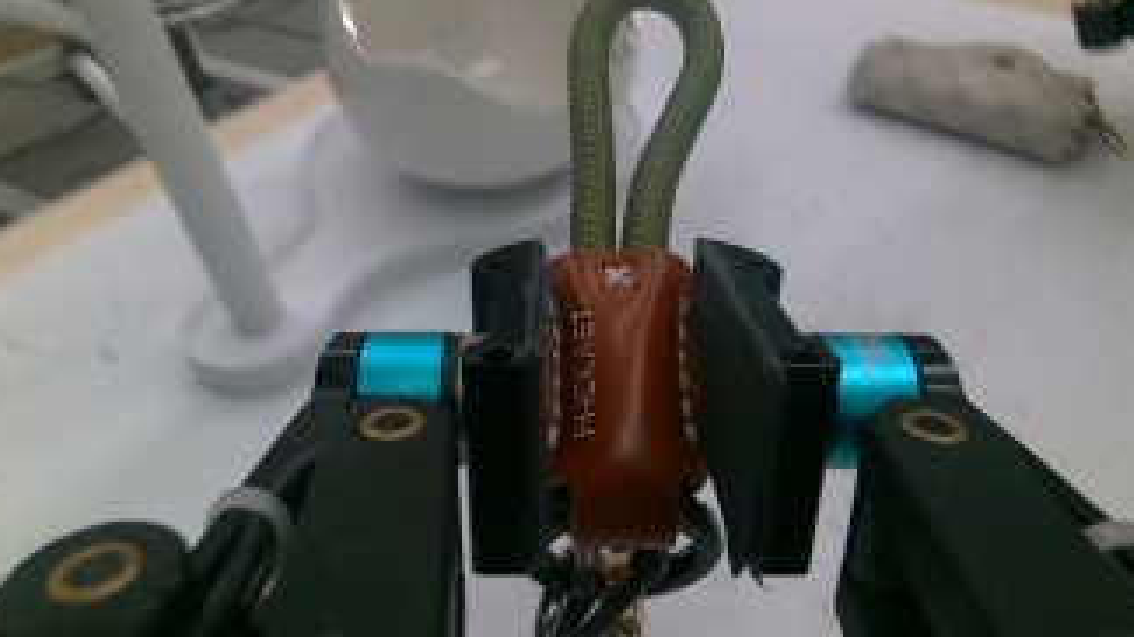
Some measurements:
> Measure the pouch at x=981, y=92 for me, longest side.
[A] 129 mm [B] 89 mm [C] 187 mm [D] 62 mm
[A]
